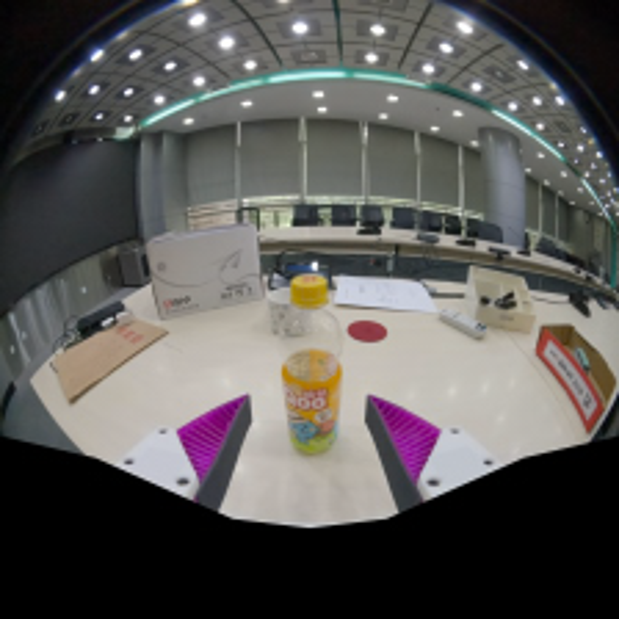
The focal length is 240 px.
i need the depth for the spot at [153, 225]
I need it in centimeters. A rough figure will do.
Its depth is about 381 centimeters.
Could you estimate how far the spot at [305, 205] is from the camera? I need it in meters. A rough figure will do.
4.64 meters from the camera.
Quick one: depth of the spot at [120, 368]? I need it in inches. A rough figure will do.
That's 15 inches.
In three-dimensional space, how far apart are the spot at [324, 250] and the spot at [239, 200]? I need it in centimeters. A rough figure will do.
I'd say 390 centimeters.
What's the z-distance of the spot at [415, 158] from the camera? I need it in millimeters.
Looks like 4489 millimeters.
